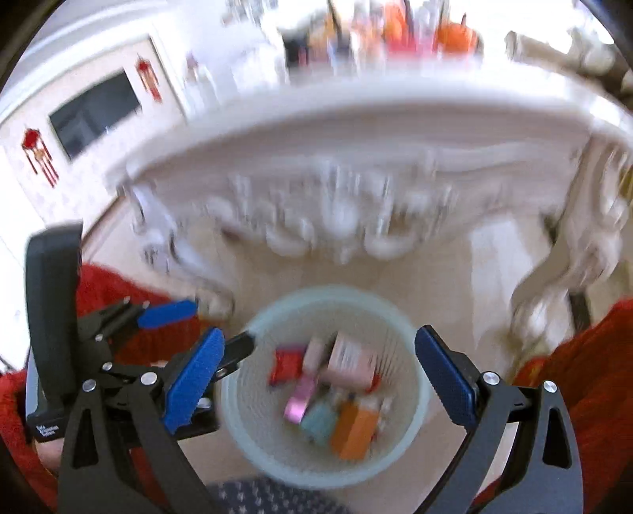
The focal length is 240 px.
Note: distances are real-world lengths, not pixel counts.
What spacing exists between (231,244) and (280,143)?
2.295 feet

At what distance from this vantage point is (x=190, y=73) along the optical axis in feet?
7.698

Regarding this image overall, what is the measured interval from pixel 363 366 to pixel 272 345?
0.449 ft

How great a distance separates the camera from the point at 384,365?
35.1 cm

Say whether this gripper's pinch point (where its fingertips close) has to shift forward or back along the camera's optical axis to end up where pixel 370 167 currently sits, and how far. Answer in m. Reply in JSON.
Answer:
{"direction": "forward", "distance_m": 0.073}

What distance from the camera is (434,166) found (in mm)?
188

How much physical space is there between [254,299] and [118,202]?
2.847 meters

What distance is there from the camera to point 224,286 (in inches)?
20.45

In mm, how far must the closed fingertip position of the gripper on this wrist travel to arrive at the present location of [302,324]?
229

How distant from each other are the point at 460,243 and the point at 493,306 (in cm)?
20.3

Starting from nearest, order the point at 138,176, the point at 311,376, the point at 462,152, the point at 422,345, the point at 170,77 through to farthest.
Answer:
the point at 422,345
the point at 462,152
the point at 138,176
the point at 311,376
the point at 170,77

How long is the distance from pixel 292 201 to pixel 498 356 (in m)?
0.497

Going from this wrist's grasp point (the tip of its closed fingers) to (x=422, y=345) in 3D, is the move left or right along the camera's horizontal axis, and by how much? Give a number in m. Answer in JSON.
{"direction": "right", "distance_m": 0.046}

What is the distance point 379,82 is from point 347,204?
0.129m

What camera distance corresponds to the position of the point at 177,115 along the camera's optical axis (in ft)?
8.662

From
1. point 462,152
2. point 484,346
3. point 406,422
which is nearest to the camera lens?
point 462,152

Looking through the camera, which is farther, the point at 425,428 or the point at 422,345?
the point at 425,428

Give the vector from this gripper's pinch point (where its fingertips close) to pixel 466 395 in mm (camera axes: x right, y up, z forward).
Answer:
(48, -9, -68)

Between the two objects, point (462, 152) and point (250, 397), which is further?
point (250, 397)

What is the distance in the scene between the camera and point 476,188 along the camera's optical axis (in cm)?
19.9

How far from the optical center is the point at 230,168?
0.238 metres

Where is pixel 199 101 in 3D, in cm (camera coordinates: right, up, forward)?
(-181.4, 237.0, 273.7)

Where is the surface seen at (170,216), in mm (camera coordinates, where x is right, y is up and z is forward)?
(-261, 75, 359)

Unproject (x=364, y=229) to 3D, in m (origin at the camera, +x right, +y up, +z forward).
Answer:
(0.047, 0.032, 0.259)

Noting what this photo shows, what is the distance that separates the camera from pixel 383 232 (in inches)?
10.15

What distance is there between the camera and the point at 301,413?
0.295 metres

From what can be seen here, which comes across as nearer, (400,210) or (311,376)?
(400,210)
